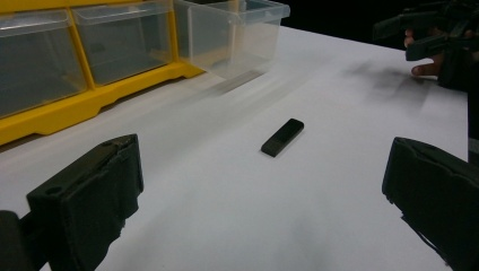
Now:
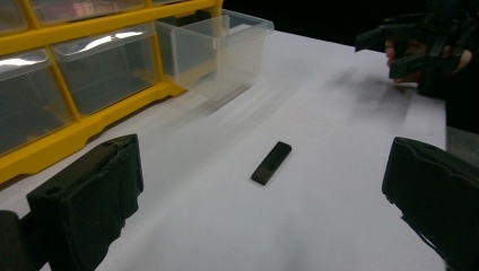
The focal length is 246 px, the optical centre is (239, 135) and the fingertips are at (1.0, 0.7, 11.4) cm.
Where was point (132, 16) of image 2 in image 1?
out of view
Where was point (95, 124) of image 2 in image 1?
[109, 93]
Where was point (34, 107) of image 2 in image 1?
[52, 76]
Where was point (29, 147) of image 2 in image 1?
[44, 108]
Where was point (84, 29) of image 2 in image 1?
out of view
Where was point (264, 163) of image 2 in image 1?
[274, 136]
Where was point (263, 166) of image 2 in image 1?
[274, 139]
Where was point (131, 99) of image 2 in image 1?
[146, 75]
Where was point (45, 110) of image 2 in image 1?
[63, 79]
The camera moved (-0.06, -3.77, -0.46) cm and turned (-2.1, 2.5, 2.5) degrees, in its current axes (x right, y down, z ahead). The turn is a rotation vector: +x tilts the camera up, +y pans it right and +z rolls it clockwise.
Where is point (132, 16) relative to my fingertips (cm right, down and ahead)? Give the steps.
In image 1: out of view, so can't triangulate
Depth by eye ~ 27.1 cm
Right of the camera ~ -11.9 cm
Down from the camera ~ -13.3 cm
Offset = (right, down, depth) - fingertips = (-11.9, -13.3, 27.1) - (1.0, 0.7, 11.4) = (-12.9, -14.0, 15.7) cm
Between the fingers? no
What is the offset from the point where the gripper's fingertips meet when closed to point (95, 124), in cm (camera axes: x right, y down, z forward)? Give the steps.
In image 1: (109, 93)
Lens distortion: small
Corrected for the turn = (109, 93) rotated by (2.1, -2.5, -2.5) degrees = (92, 89)
Disparity in y = 89 - 124 = -35 px
Pixels from centre = 89 - 135 = -46 px
Depth = (focal length * move down - pixels from centre * move ahead) / disparity = (246 * (-3.77) - (-46) * (-0.46)) / (-35) = (-927.42 - 21.16) / (-35) = -948.58 / (-35) = 27.1 cm
Right of the camera = (x - centre x) * depth / focal length = (95 - 239) * 27.1 / 246 = -15.9 cm
Down from the camera = (y - centre y) * depth / focal length = (124 - 135) * 27.1 / 246 = -1.2 cm
Offset = (right, down, depth) - fingertips = (-15.9, -1.2, 27.1) - (1.0, 0.7, 11.4) = (-16.9, -1.9, 15.7) cm
Between the fingers? no
